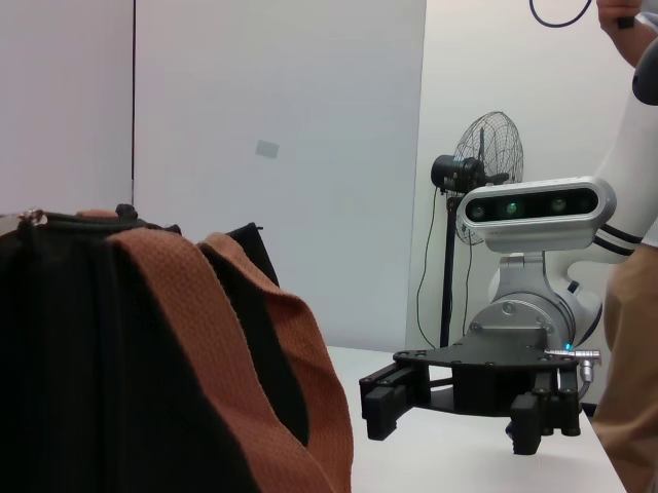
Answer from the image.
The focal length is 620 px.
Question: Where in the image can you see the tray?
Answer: I'd need a view that shows the tray, and this one doesn't.

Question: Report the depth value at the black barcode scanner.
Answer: I don't see a black barcode scanner.

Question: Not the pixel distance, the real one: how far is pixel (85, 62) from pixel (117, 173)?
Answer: Approximately 155 mm.

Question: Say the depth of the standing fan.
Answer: Approximately 2653 mm.

